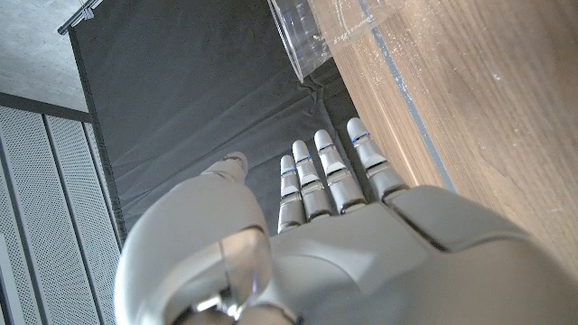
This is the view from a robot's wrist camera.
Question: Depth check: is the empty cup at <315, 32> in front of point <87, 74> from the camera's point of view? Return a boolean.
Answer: true

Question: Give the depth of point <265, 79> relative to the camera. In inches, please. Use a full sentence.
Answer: The range from the camera to point <265, 79> is 23.7in.

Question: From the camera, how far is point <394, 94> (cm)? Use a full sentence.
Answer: The estimated depth of point <394, 94> from the camera is 30.3cm.

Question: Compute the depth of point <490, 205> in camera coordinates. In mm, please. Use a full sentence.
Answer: Seen from the camera, point <490, 205> lies at a depth of 203mm.

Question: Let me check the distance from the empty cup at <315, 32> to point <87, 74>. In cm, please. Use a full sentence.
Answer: The distance from the empty cup at <315, 32> to point <87, 74> is 102.9cm.

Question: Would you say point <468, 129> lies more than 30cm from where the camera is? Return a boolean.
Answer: false

